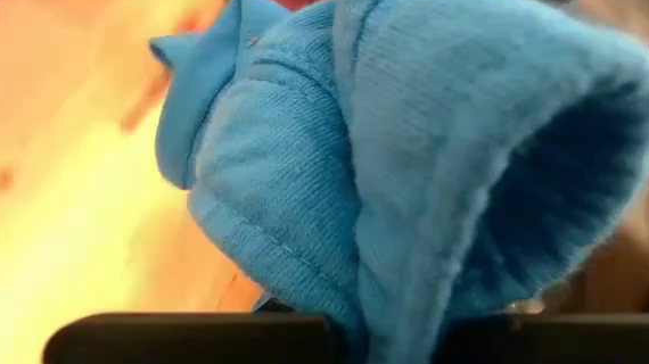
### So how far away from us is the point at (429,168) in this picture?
0.05 m

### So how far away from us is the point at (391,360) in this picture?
0.06 m

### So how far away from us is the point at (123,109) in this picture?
0.25 m

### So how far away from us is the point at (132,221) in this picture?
0.23 m

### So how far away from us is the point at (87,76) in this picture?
0.24 m

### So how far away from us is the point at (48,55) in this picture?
0.24 m

